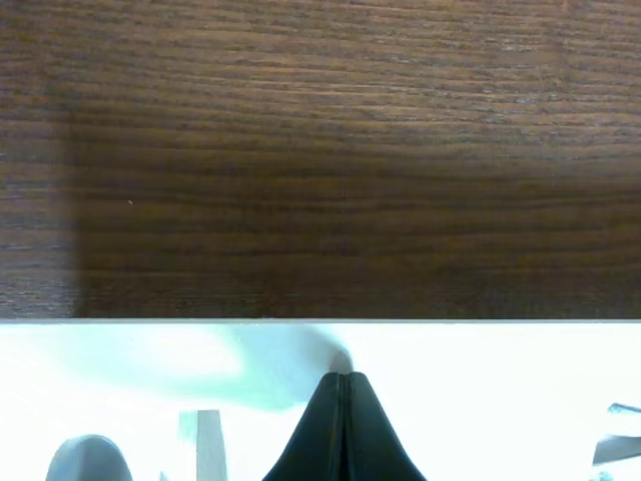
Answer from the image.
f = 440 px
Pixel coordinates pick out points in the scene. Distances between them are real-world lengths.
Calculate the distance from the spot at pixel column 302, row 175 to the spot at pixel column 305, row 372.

6.2 cm.

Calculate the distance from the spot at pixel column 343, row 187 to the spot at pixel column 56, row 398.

9.3 cm.

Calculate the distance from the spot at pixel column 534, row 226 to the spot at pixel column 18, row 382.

15.3 cm.

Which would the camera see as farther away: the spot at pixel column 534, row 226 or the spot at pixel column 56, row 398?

The spot at pixel column 534, row 226.

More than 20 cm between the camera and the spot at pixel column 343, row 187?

No.

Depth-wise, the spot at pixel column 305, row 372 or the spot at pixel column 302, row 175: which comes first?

The spot at pixel column 305, row 372.

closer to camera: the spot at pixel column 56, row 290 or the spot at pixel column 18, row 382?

The spot at pixel column 18, row 382.

